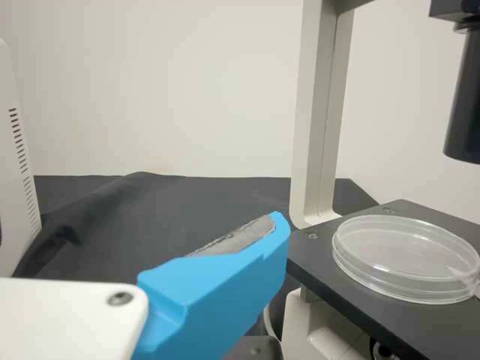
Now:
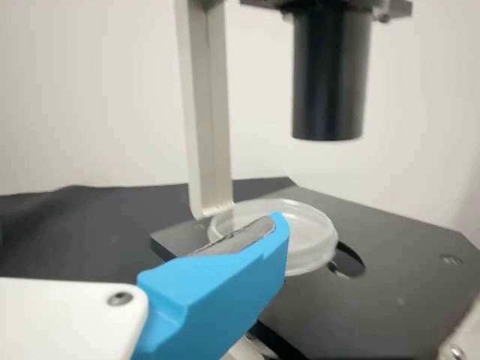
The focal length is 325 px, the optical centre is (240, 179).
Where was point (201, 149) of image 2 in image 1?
[311, 154]
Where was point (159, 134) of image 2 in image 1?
[224, 129]
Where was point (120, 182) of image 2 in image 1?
[183, 173]
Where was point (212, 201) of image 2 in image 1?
[313, 208]
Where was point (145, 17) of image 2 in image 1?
[223, 12]
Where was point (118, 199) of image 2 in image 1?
[183, 189]
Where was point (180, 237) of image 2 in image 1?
[296, 245]
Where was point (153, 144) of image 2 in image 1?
[217, 138]
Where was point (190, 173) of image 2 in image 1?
[295, 178]
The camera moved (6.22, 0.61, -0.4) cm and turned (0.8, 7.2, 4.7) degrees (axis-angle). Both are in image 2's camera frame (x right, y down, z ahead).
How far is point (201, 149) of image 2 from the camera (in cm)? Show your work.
Same point in image 1: (311, 154)
Lens distortion: small
With the camera's turn undone = (311, 154) rotated by (-0.8, -7.2, -4.7) degrees = (267, 155)
Parallax in x = 267 − 201 = 66 px
Pixels from centre = 267 − 240 = 27 px
Depth = (focal length × move right − pixels from centre × move ahead) / parallax = (325 × 6.22 − 27 × (-0.4)) / 66 = (2021.5 − (-10.8)) / 66 = 2032.3 / 66 = 30.8 cm
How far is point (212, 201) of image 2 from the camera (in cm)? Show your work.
Same point in image 1: (313, 208)
Lens distortion: small
With the camera's turn undone = (313, 208) rotated by (-0.8, -7.2, -4.7) degrees = (273, 208)
Parallax in x = 273 − 212 = 61 px
Pixels from centre = 273 − 240 = 33 px
Depth = (focal length × move right − pixels from centre × move ahead) / parallax = (325 × 6.22 − 33 × (-0.4)) / 61 = (2021.5 − (-13.2)) / 61 = 2034.7 / 61 = 33.4 cm
